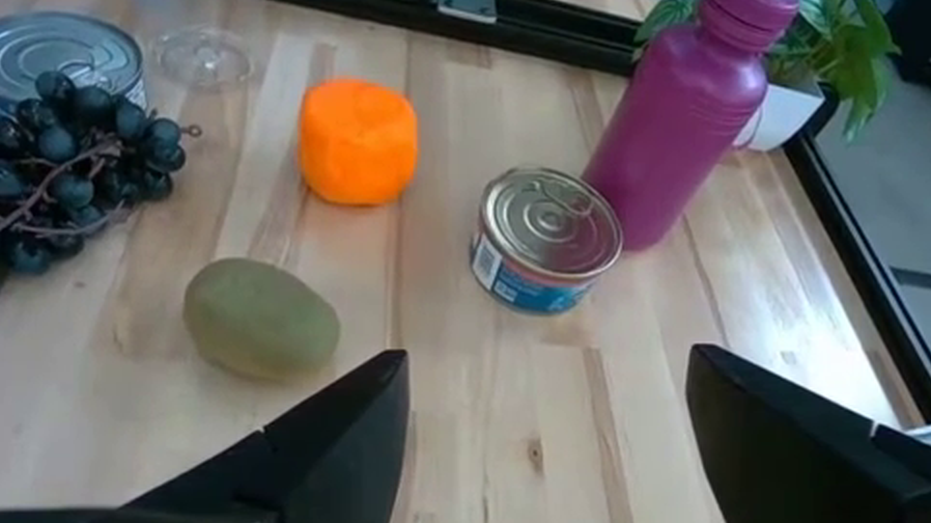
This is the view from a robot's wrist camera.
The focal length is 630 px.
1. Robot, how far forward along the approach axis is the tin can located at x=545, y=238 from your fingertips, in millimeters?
247mm ahead.
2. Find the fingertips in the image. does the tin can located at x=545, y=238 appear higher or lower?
In the image, the tin can located at x=545, y=238 appears higher than the fingertips.
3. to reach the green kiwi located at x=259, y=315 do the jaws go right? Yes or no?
No.
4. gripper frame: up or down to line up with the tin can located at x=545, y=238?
To aim directly at the tin can located at x=545, y=238, the end effector must shift, in its own frame, down.
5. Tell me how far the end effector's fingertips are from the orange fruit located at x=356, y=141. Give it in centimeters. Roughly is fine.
roughly 27cm
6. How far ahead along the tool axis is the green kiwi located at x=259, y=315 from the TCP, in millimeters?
It's 157mm.
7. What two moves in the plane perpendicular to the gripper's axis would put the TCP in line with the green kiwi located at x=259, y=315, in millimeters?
It's 118mm left and 59mm down in the gripper's frame.
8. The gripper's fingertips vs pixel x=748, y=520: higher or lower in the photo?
In the photo, the gripper's fingertips appear higher than pixel x=748, y=520.
